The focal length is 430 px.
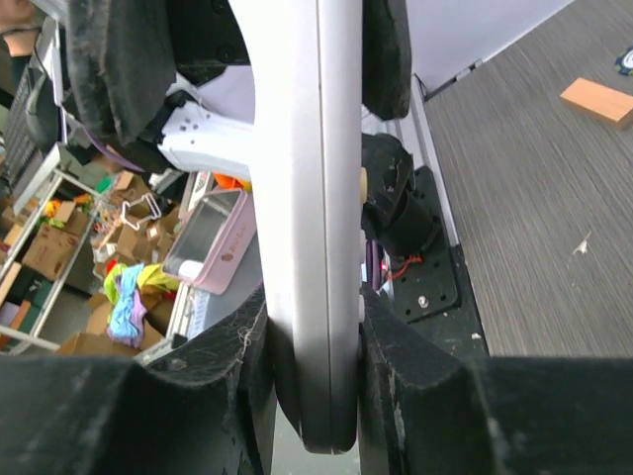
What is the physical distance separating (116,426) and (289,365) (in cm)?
6.7

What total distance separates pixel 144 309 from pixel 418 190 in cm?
237.8

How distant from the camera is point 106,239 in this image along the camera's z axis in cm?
356.0

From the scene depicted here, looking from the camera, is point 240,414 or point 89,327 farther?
point 89,327

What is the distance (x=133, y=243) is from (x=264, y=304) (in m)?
3.476

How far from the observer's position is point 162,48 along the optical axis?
4.37 inches

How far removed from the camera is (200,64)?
0.474ft

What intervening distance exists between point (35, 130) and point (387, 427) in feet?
2.162

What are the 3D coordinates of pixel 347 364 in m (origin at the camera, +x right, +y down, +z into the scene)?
(0.007, 0.029, 0.097)

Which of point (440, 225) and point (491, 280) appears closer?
point (491, 280)

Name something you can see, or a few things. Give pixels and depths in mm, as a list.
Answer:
- orange block (600, 102): 388 mm

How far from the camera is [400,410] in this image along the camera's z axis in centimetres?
5.3

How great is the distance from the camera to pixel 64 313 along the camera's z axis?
347.3 cm

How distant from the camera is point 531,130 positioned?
0.446m

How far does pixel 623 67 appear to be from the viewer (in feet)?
1.314

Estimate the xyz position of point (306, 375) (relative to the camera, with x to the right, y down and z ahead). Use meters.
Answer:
(-0.002, 0.031, 0.097)

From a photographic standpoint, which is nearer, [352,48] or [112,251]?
[352,48]

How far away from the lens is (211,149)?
0.438m
